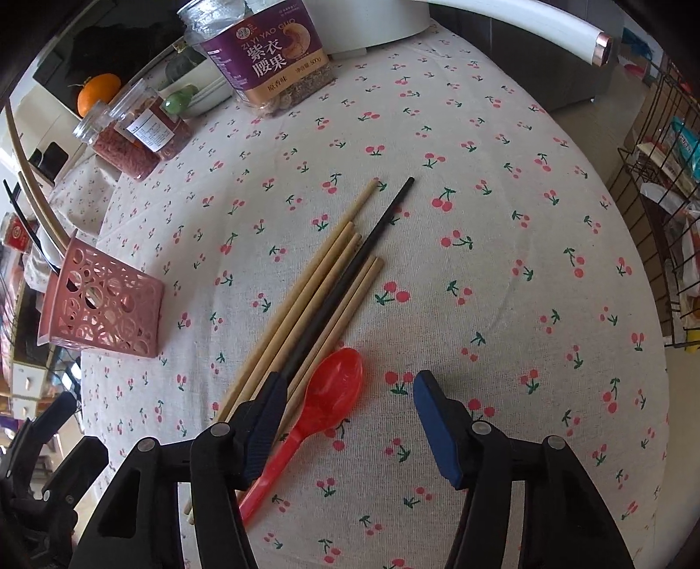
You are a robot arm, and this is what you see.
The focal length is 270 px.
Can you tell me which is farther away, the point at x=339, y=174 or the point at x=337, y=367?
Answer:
point at x=339, y=174
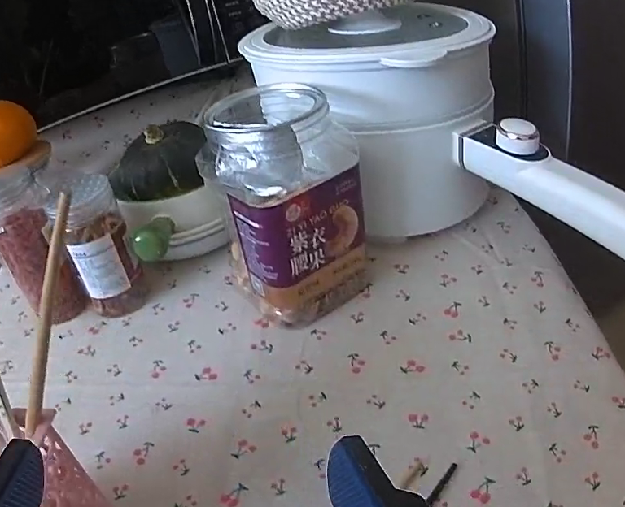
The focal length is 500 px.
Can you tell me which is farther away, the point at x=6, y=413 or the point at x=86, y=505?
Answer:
point at x=86, y=505
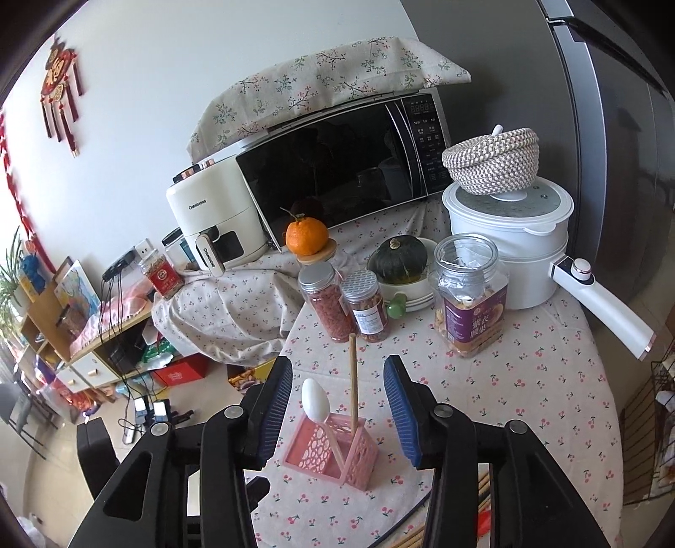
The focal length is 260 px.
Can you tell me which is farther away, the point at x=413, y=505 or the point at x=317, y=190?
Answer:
point at x=317, y=190
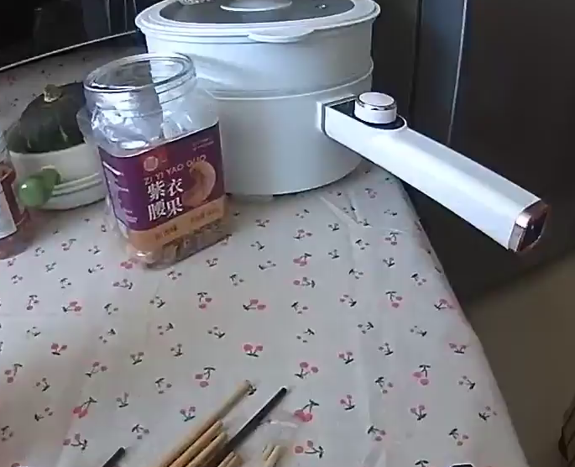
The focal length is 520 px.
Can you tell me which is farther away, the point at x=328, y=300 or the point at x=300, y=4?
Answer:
point at x=300, y=4
